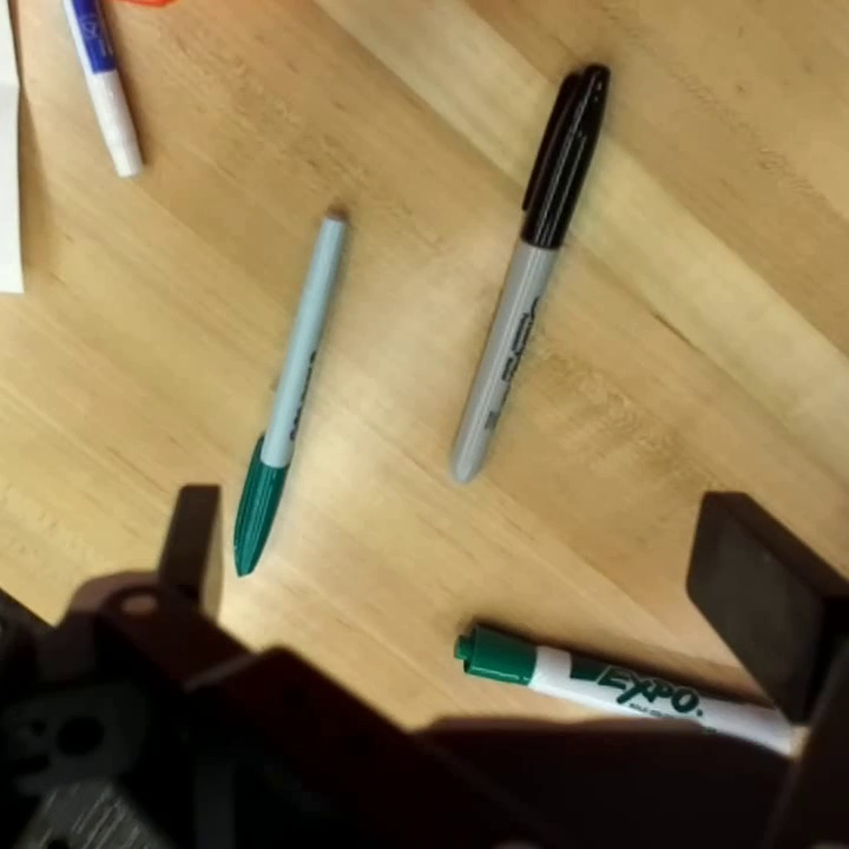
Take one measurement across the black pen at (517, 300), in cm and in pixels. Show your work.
True size ≈ 13.4 cm
Opposite edges: (460, 481), (593, 65)
Size in the image = √((593 − 460)² + (481 − 65)²) = 437 px
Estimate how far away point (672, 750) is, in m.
0.092
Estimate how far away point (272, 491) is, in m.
0.311
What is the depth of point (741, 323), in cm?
26.6
